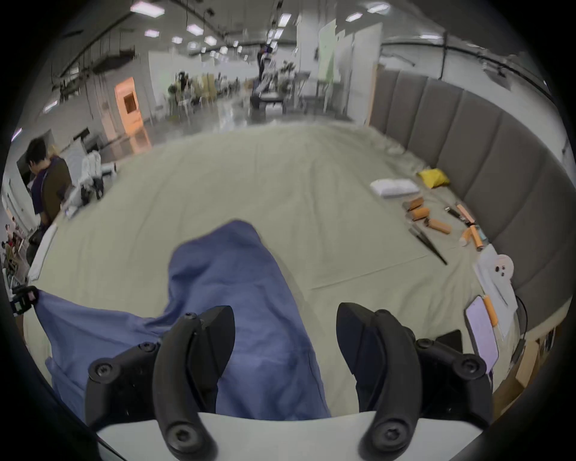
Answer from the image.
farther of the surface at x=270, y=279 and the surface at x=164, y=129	surface at x=164, y=129
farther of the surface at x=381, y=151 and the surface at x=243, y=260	surface at x=381, y=151
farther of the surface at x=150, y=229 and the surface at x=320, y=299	surface at x=150, y=229
